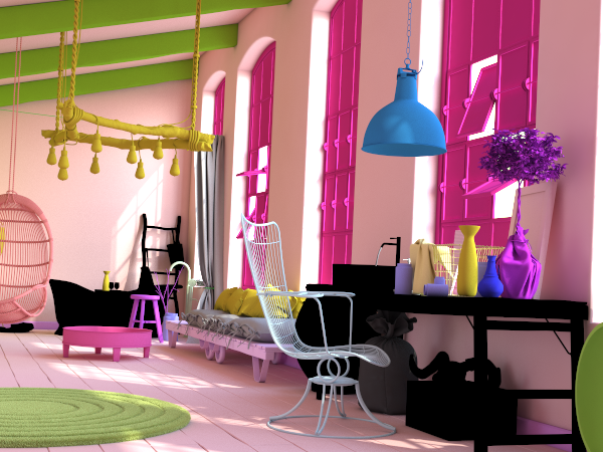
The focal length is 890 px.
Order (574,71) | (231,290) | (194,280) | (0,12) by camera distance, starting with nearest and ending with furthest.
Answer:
(574,71) → (0,12) → (231,290) → (194,280)

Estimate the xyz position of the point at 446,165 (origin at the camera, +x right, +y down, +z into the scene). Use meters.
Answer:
(1.09, -0.45, 6.73)

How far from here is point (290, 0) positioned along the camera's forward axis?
9.61 metres

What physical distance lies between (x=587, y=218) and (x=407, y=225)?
2.08 m

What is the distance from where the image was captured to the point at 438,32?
22.5 ft

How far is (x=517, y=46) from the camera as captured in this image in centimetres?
595

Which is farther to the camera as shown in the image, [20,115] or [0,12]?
[20,115]

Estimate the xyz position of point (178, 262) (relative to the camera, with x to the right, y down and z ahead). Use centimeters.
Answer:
(-172, 51, 1242)

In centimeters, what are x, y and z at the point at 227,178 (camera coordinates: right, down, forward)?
(-96, -62, 1155)

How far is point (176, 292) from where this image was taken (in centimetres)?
1301

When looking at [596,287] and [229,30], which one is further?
[229,30]

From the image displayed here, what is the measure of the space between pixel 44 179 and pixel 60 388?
7.25 meters

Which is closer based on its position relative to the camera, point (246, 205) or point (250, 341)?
point (250, 341)

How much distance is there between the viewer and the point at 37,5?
28.4ft

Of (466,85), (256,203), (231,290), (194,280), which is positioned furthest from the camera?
(194,280)

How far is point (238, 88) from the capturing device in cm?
1144

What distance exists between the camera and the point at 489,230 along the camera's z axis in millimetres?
6124

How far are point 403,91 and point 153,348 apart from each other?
5788 mm

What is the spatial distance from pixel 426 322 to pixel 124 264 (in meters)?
7.51

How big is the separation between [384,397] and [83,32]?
6332 millimetres

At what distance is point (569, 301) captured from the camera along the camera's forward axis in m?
4.68

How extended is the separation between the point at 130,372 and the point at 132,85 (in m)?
6.41

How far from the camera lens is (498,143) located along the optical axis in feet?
15.9
